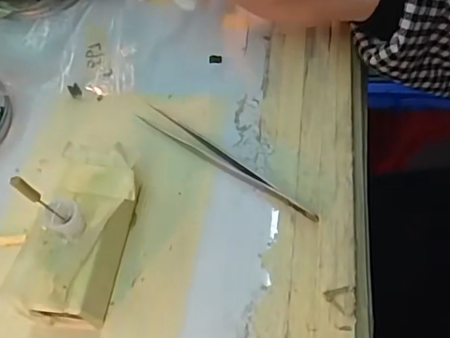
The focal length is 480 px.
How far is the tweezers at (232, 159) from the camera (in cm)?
27.8
